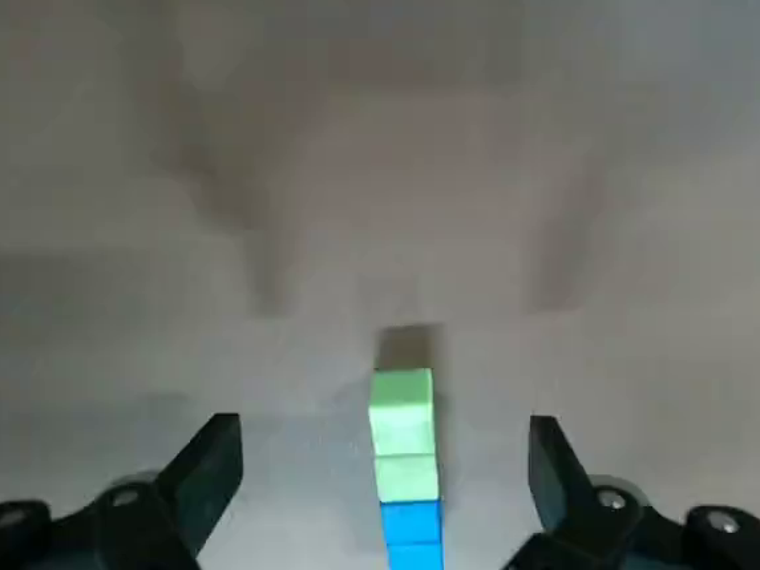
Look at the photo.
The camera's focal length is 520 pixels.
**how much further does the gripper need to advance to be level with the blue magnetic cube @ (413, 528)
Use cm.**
1.6 cm

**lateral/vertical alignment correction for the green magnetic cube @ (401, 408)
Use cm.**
right: 0.4 cm, then up: 0.4 cm

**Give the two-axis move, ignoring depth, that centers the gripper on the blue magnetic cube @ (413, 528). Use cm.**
right: 0.7 cm, then down: 4.5 cm

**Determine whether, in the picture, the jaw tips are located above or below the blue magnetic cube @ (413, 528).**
above

